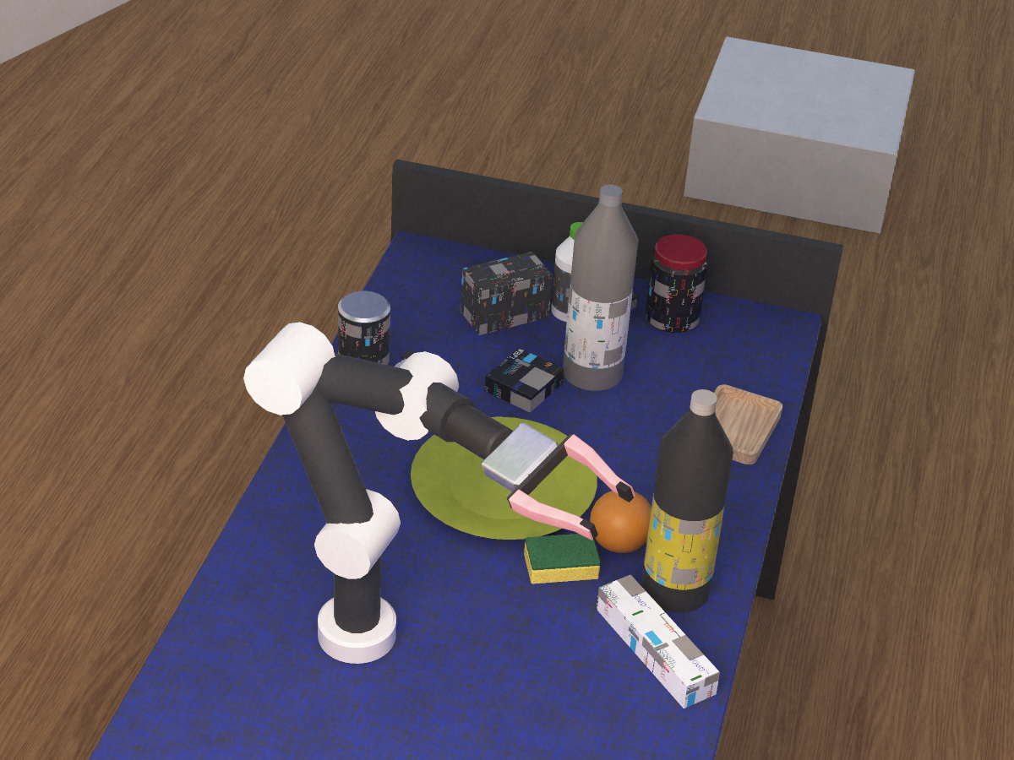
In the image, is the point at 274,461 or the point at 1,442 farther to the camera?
the point at 1,442

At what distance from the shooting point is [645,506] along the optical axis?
8.066 ft

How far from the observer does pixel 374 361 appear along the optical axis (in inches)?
107.18

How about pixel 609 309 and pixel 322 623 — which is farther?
pixel 609 309

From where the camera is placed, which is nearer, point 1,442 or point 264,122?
point 1,442

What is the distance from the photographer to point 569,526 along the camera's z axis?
2059 mm

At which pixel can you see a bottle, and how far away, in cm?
(600, 295), 265.1 cm

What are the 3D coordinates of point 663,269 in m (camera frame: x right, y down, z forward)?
(0.229, -0.161, 2.809)

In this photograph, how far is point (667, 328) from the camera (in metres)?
2.864

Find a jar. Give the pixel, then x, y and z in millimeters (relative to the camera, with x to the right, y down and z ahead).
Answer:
(676, 283), at (248, -142, 2811)

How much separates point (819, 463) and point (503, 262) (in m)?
1.005

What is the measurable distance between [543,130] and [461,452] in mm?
2003

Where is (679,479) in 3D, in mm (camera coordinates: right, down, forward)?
(205, 118, 2280)

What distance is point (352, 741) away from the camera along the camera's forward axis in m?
2.215

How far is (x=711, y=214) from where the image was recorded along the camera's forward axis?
4.253 meters

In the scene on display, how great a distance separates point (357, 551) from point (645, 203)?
2.211 m

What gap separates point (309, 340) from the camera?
2122 mm

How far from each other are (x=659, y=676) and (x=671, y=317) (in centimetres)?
70.4

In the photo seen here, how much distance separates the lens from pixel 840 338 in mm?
3913
